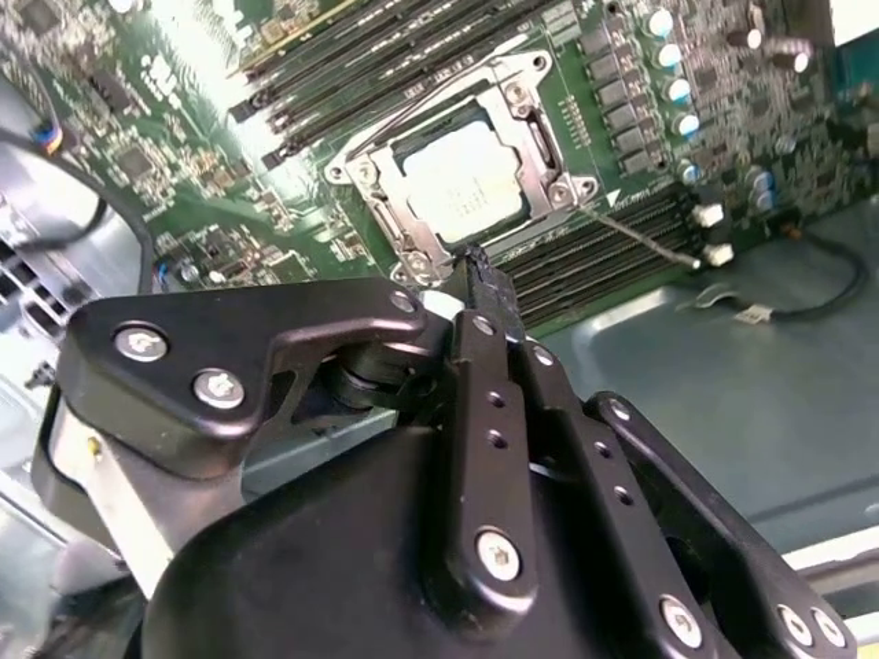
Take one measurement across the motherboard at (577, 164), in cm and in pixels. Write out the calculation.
Real size ≈ 33.9 cm
Endpoints: (80, 164), (860, 164)
Size in pixels = 860 - 80 = 780 px
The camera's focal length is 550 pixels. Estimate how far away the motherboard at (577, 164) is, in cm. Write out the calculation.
Depth = focal length * real size / size in pixels = 550 * 33.9 / 780 = 23.9 cm
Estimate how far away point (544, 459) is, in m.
0.10
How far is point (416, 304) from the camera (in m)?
0.12
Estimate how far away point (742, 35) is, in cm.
20.6
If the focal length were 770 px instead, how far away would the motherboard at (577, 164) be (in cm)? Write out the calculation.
Depth = focal length * real size / size in pixels = 770 * 33.9 / 780 = 33.5 cm
